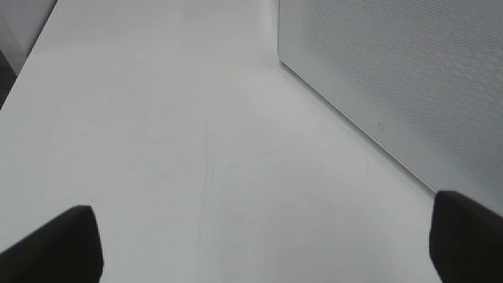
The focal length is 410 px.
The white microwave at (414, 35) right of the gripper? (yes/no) Yes
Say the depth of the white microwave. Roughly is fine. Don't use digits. Thirty-three centimetres
